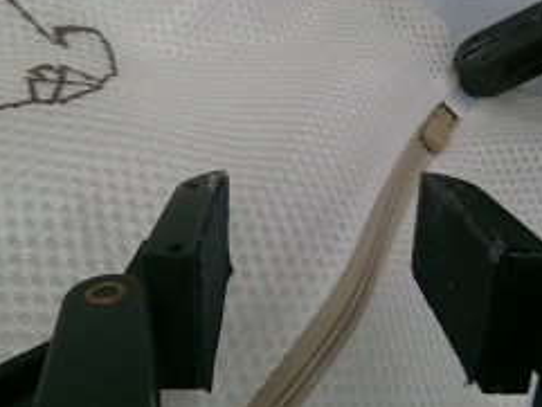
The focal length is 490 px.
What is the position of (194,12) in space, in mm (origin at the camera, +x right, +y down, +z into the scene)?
(-29, -73, 184)

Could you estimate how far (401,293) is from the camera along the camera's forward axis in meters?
0.169

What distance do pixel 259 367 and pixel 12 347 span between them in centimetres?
6.6

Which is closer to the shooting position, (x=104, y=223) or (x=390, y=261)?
(x=104, y=223)

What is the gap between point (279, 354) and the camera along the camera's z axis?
0.471ft

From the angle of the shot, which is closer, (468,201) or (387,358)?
(468,201)

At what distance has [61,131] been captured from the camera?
5.54 inches

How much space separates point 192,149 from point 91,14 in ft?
0.203

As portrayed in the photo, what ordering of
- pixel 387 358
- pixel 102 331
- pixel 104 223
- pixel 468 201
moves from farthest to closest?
pixel 387 358 > pixel 104 223 > pixel 468 201 > pixel 102 331

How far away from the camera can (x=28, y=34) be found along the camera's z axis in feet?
0.510

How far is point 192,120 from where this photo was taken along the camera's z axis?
16.3 centimetres

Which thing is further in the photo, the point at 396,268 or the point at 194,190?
the point at 396,268

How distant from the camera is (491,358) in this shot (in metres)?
0.076

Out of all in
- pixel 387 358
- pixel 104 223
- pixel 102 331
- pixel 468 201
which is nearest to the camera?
pixel 102 331

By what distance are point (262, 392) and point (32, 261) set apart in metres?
0.071

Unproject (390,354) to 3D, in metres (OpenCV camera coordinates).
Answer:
(0.039, 0.049, 0.159)

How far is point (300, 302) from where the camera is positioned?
0.152 meters

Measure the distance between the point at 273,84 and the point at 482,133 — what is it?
9.2cm

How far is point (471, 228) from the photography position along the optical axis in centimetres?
8.1

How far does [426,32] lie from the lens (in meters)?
0.222

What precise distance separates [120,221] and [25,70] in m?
0.062

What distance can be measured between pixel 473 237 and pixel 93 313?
60 mm

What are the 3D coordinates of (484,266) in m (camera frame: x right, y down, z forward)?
(0.033, 0.010, 0.075)
